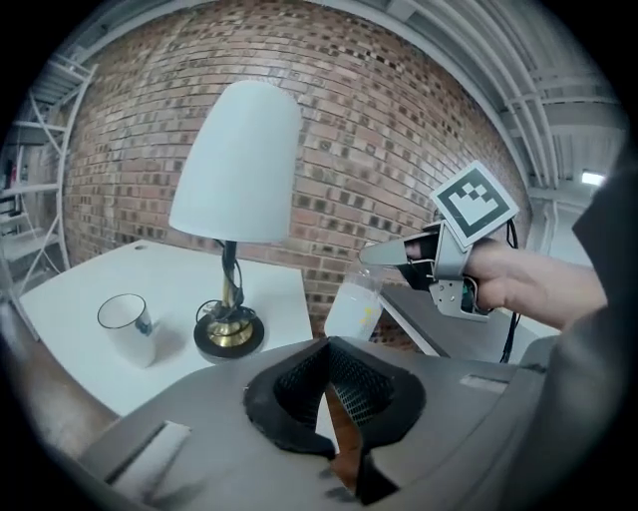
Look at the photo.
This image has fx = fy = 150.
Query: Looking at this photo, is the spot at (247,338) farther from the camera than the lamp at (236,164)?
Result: yes
